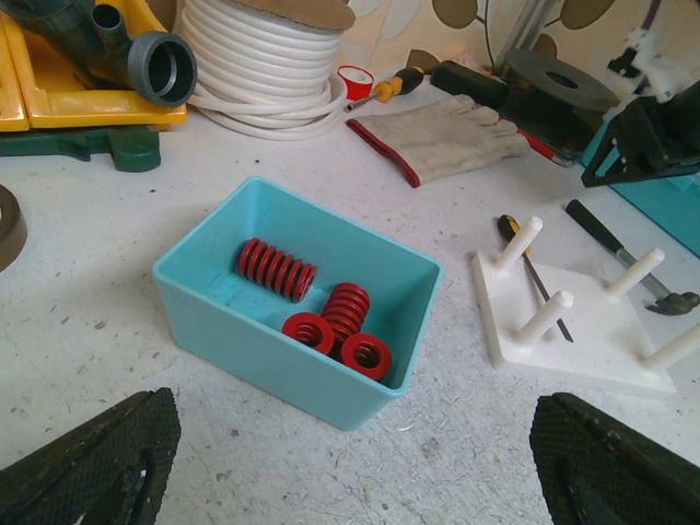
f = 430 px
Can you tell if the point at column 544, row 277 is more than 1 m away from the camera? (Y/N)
N
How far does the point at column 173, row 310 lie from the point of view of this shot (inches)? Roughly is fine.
The depth is 9 in.
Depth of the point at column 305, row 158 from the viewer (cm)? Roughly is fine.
Somewhere near 45 cm.
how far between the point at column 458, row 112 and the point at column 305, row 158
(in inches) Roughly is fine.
Estimated: 10 in.
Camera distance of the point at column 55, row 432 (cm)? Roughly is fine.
I'd estimate 22 cm.
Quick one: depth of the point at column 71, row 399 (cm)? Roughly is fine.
23 cm.
